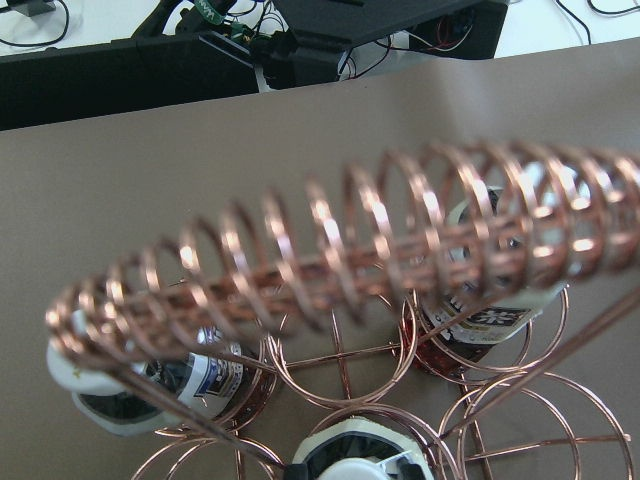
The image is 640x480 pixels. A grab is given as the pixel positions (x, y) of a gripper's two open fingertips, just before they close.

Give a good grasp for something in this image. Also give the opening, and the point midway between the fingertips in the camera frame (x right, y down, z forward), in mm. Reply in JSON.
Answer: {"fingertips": [[580, 418], [607, 394]], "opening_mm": 28, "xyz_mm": [201, 120, 340]}

